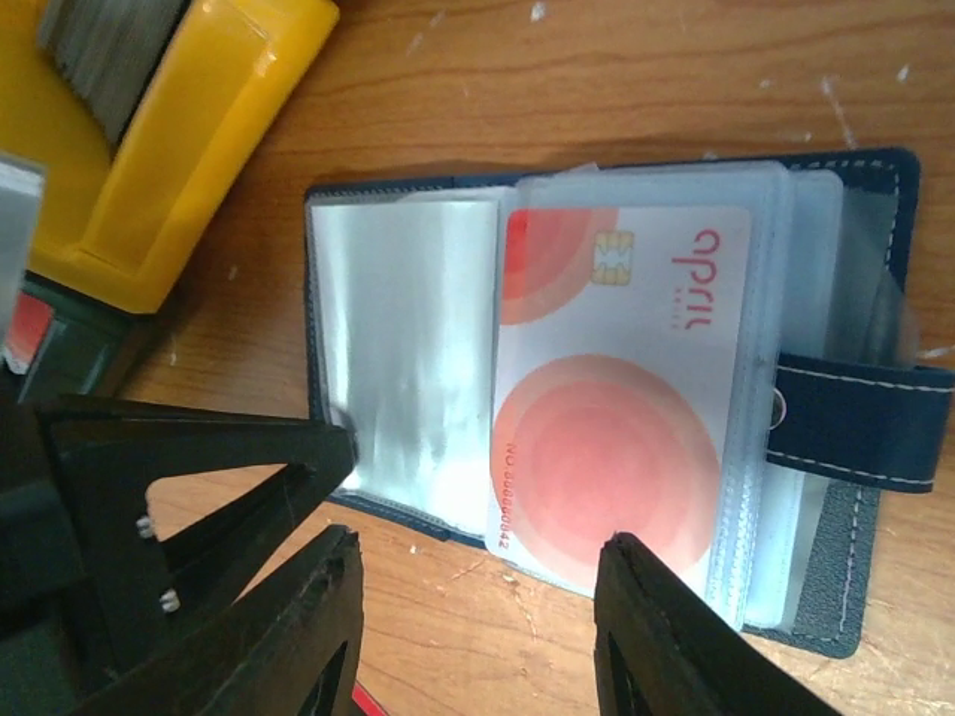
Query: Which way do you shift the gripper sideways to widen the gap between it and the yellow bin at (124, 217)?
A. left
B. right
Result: B.
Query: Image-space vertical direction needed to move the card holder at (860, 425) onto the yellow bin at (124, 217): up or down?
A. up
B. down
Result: A.
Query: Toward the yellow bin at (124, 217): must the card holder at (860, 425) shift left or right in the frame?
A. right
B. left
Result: B.
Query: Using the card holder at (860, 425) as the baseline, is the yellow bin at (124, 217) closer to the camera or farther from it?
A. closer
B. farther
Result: B.
